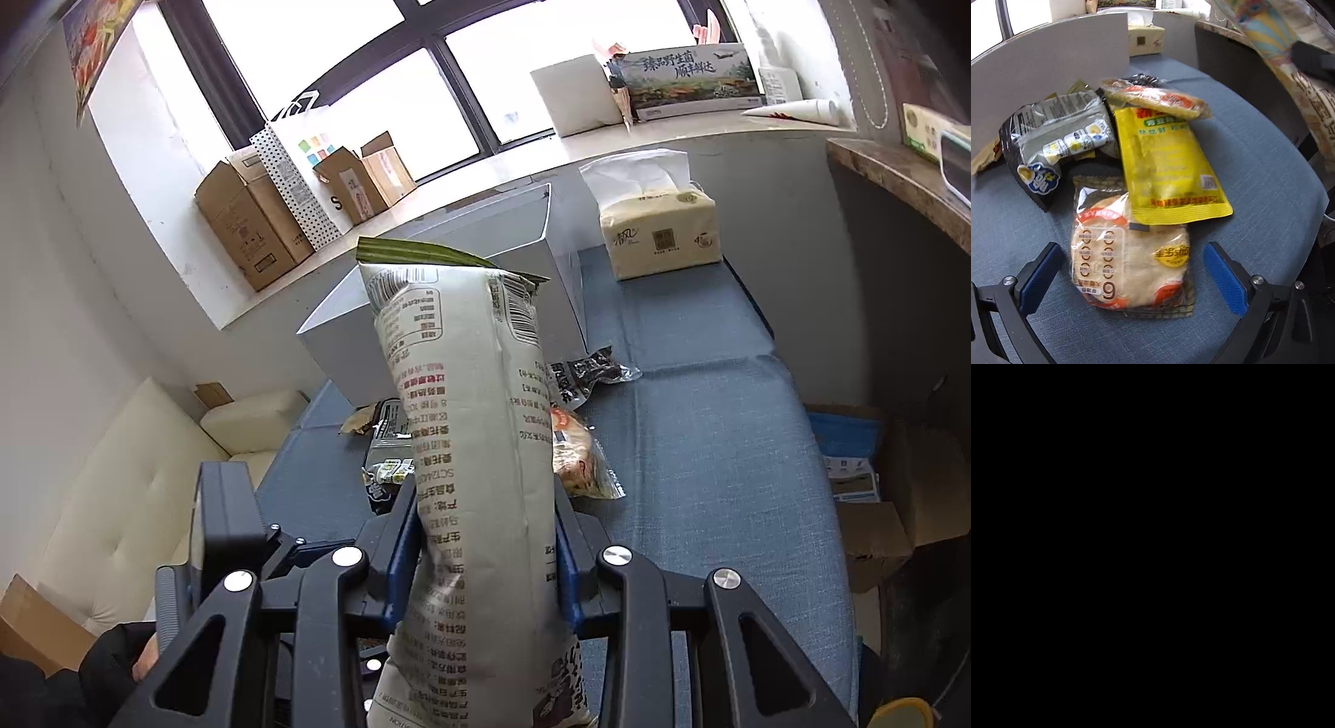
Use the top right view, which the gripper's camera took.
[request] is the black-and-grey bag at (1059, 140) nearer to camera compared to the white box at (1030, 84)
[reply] yep
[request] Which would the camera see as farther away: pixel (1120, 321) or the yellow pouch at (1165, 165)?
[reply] the yellow pouch at (1165, 165)
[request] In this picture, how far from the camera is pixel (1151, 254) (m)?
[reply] approx. 0.094 m
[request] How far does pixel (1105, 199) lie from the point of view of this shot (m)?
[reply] approx. 0.109 m
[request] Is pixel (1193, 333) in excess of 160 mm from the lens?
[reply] nope
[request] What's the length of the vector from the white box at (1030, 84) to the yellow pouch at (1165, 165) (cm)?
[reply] approx. 18.9 cm
